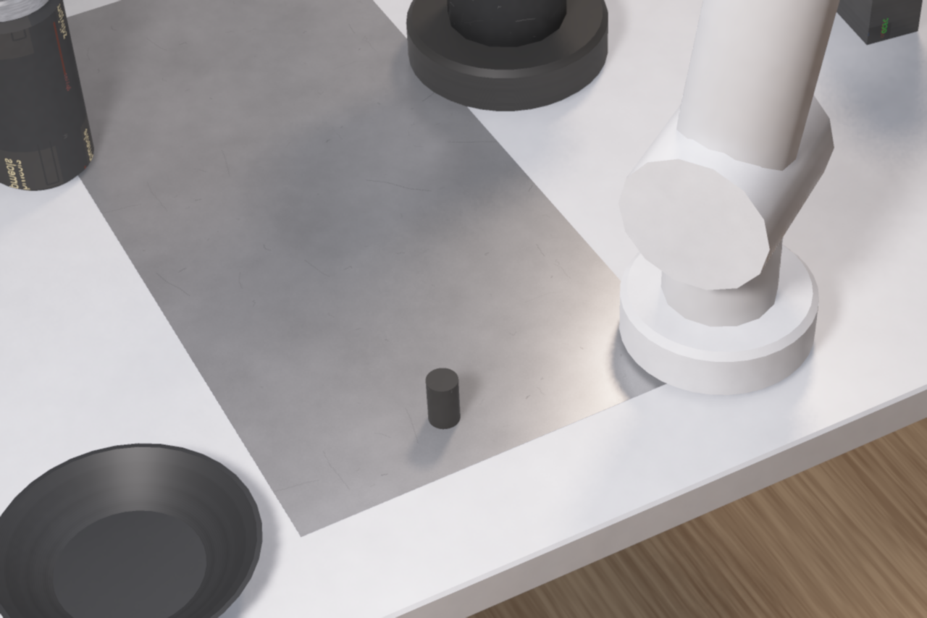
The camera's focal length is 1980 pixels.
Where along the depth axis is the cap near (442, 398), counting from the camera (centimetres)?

111.7 centimeters

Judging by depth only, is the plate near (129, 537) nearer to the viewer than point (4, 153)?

Yes

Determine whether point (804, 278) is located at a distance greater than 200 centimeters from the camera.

No

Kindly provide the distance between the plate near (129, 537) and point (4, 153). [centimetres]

31.8 centimeters

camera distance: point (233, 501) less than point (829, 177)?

Yes

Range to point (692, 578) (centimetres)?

186.7 centimeters

